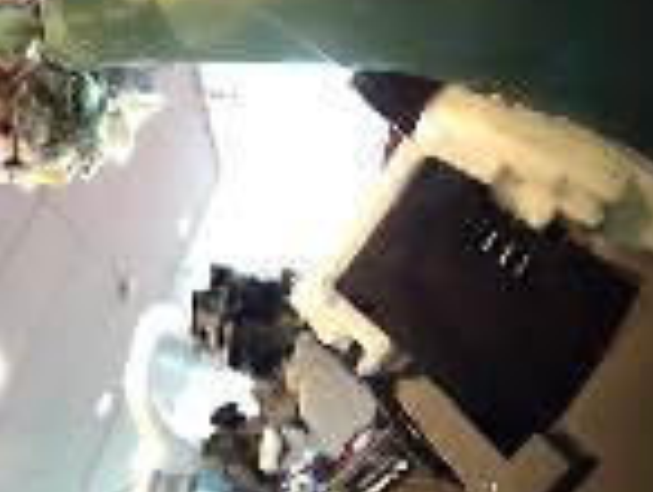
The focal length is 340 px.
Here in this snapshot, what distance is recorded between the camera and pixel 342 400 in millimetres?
239

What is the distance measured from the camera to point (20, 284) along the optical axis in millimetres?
1391

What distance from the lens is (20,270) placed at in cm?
138.3

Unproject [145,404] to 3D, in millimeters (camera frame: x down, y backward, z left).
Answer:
(198, -346, 212)

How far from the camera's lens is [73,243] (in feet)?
6.025

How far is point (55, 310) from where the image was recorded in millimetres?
1726

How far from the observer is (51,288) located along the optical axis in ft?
5.473

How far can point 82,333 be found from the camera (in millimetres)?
2054

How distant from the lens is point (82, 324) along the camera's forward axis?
80.33 inches

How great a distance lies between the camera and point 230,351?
0.794 feet
